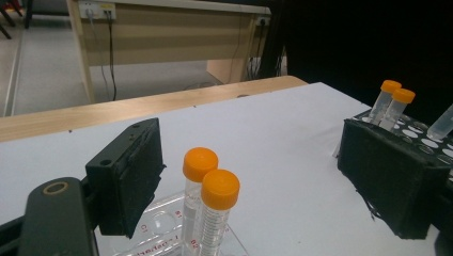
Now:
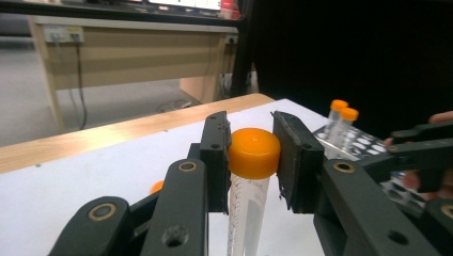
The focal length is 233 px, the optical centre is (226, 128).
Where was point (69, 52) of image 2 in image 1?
[102, 29]
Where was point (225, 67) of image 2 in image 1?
[254, 51]
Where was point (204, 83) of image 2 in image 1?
[231, 66]
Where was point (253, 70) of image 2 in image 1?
[284, 55]
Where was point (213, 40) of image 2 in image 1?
[243, 21]
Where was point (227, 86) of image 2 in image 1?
[254, 71]
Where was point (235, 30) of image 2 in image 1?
[267, 10]
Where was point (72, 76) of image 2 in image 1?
[104, 53]
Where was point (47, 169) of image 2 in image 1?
[78, 135]
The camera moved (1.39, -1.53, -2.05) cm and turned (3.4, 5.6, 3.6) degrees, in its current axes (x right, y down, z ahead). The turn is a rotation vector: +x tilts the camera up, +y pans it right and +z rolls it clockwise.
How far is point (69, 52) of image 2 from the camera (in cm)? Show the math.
Match in image 1: (102, 29)
Lens distortion: small
Without the rotation = (102, 29) rotated by (-3.4, -5.6, -3.6) degrees = (68, 48)
Shift in y = 48 − 52 = -4 px, too small to triangulate
Estimated depth ≈ 126.6 cm
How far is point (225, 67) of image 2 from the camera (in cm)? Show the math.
Match in image 1: (254, 51)
Lens distortion: small
Without the rotation = (254, 51) rotated by (-3.4, -5.6, -3.6) degrees = (226, 66)
Shift in x = 226 − 225 = 1 px, too small to triangulate
Estimated depth ≈ 193.3 cm
